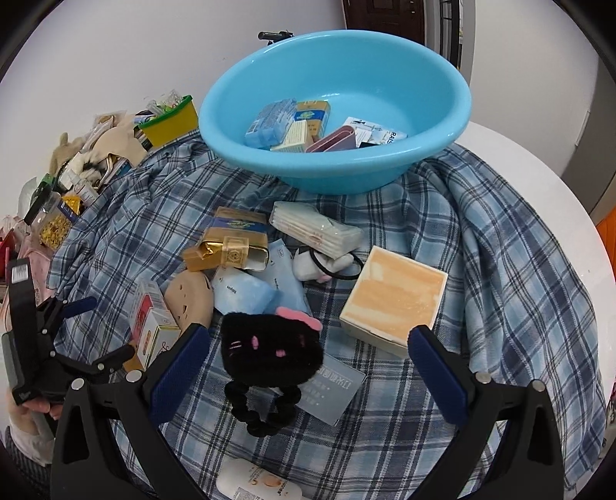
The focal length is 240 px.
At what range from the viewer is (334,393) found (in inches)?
5.94

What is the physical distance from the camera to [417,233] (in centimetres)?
21.1

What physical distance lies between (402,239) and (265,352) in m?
0.173

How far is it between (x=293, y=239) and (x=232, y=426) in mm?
188

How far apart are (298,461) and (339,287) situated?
0.528ft

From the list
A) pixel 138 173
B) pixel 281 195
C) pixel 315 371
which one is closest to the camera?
pixel 315 371

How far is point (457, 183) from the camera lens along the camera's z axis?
0.209 m

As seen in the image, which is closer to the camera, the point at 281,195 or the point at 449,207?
the point at 449,207

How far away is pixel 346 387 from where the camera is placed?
0.501 ft

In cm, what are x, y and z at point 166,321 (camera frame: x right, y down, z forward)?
(-12.1, 5.4, 17.3)

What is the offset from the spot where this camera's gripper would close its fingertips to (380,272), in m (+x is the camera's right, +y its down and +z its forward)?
(0.048, -0.027, 0.023)

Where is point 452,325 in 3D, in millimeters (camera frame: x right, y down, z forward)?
(126, 58, 170)

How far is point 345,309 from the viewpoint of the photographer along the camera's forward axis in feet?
0.478

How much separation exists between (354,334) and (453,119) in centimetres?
19.7

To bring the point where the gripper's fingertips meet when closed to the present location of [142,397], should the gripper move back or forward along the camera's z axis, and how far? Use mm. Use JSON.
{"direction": "back", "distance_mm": 75}

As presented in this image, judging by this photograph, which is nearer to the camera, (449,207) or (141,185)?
(449,207)

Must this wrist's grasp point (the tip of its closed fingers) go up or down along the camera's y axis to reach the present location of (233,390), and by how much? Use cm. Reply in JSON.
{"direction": "down", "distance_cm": 6.3}

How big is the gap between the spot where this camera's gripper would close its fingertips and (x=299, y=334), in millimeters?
18

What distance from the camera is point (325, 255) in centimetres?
19.9

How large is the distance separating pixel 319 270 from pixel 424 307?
9.0 cm

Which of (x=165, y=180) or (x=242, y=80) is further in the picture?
(x=165, y=180)

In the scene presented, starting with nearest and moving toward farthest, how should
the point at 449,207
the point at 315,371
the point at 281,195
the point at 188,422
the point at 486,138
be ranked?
the point at 315,371, the point at 188,422, the point at 449,207, the point at 281,195, the point at 486,138

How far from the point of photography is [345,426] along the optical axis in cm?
15.1

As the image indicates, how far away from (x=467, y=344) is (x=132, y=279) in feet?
1.251

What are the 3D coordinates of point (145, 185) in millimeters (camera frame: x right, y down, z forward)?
(-276, -123, 323)

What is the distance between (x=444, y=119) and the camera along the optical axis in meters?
0.147

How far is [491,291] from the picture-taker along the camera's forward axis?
0.158m
